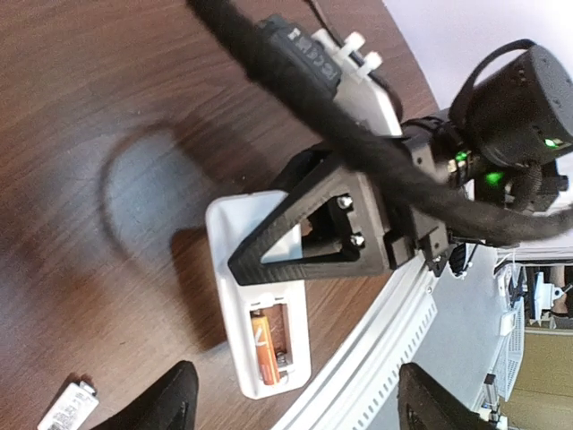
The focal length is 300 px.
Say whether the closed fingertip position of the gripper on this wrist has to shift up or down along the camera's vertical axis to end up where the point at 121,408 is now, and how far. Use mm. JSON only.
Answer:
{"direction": "down", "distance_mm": 81}

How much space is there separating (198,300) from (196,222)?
0.06 meters

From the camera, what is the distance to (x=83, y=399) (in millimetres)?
148

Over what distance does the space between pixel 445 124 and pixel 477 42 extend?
41.8cm

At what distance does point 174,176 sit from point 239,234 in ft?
0.32

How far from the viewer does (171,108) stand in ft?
0.69

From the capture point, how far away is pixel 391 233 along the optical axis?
0.486ft

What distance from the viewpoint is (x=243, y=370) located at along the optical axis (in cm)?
16.5

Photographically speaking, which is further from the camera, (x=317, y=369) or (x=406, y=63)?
(x=406, y=63)

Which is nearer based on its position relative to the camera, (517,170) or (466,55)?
(517,170)

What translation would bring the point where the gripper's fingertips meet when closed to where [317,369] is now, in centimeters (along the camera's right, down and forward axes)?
(2.2, 9.1, 18.2)

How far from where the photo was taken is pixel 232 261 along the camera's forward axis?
140mm

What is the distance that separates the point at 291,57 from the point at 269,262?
3.92 inches

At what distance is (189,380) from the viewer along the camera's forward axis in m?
0.09

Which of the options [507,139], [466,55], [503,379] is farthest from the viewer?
[503,379]

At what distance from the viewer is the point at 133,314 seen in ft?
0.60

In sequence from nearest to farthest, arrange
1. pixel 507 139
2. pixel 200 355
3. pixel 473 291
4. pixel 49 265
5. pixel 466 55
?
pixel 507 139, pixel 49 265, pixel 200 355, pixel 466 55, pixel 473 291

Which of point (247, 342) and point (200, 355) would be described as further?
point (200, 355)

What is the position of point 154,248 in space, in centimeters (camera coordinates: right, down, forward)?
(-9.9, 1.7, 19.8)

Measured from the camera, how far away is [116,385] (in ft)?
0.55

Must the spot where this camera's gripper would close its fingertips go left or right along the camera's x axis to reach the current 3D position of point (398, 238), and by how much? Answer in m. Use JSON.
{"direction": "right", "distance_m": 0.052}

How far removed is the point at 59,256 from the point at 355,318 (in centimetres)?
28.2

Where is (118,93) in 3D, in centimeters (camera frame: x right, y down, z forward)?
(-13.1, -9.7, 18.4)

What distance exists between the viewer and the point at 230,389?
221 mm

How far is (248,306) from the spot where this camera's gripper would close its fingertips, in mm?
67

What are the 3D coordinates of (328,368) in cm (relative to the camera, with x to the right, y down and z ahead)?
(3.5, 14.8, 28.4)

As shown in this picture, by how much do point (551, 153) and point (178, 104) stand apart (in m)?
0.25
